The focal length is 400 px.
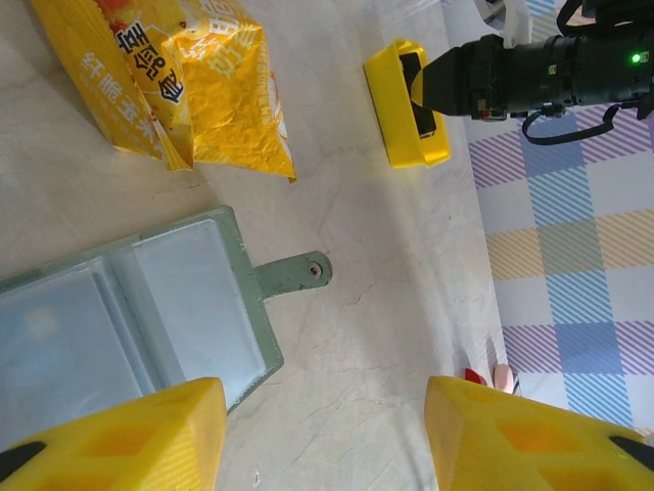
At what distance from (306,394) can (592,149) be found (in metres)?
0.64

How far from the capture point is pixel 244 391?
0.22 m

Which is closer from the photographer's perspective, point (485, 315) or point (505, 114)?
point (505, 114)

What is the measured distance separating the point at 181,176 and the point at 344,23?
0.28 meters

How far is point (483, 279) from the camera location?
65.2 centimetres

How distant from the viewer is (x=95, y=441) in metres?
0.07

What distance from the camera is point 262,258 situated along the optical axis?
255 millimetres

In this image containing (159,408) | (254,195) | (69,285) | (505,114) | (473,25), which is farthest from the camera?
(473,25)

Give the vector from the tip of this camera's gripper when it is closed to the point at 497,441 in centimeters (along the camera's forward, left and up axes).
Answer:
(-3.0, -2.7, 0.4)

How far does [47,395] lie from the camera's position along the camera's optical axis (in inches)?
5.60

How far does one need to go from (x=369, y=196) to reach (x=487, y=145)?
0.47 metres

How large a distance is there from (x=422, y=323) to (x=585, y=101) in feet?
0.83

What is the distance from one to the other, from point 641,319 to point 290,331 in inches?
25.42

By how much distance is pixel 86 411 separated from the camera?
15.2 cm

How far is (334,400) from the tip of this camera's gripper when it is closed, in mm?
215

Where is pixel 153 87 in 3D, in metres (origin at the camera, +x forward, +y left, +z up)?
(0.143, 0.060, 0.057)

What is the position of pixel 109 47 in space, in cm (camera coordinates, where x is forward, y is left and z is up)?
(13.8, 7.3, 6.9)

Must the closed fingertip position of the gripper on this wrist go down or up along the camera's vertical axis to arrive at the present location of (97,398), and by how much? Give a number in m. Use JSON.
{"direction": "down", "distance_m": 0.024}

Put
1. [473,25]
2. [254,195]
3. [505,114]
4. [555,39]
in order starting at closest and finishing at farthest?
[254,195] → [555,39] → [505,114] → [473,25]

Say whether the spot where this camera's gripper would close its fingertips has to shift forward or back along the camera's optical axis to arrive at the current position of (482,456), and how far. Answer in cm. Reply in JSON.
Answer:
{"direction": "back", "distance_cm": 3.0}

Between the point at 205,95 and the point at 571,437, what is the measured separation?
17.6cm

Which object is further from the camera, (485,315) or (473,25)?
(473,25)

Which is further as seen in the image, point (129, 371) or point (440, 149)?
point (440, 149)

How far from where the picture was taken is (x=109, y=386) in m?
0.16

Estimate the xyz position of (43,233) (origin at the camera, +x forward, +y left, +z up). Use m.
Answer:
(0.159, 0.111, 0.005)

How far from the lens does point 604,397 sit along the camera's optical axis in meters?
0.67

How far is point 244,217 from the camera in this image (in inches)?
9.78
